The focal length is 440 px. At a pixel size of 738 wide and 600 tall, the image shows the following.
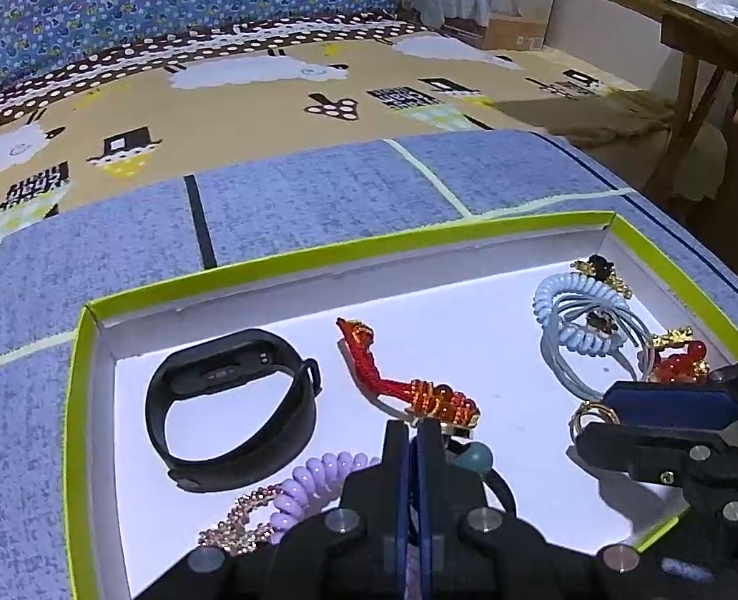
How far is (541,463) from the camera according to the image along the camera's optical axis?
148mm

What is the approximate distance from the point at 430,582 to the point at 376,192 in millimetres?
245

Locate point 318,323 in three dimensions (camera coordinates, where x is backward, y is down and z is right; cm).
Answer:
(-19.4, 1.0, -2.2)

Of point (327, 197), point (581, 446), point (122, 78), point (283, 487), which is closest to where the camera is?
point (283, 487)

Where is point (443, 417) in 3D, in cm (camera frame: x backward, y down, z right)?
(-15.3, 4.3, 2.6)

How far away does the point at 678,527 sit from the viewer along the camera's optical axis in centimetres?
12.2

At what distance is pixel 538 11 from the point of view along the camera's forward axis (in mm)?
1060

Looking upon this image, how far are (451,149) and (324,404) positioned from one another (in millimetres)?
252

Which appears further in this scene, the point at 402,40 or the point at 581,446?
the point at 402,40

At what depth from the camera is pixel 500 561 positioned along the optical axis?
0.064 m

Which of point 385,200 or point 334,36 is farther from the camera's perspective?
point 334,36

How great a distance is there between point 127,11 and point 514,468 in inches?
51.48

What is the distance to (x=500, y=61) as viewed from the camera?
3.168 feet

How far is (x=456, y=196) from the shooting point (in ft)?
0.929

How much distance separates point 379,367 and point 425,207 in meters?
0.130

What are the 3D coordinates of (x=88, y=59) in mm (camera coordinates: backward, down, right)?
(-854, -631, -752)

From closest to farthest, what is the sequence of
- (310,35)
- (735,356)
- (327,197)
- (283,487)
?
(283,487), (735,356), (327,197), (310,35)

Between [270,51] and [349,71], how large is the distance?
0.291 m

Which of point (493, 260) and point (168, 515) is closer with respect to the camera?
point (168, 515)

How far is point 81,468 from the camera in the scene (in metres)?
0.113

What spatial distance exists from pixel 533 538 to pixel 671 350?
153 mm

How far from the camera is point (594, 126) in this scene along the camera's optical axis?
61.8 centimetres

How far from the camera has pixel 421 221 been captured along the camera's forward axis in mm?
260
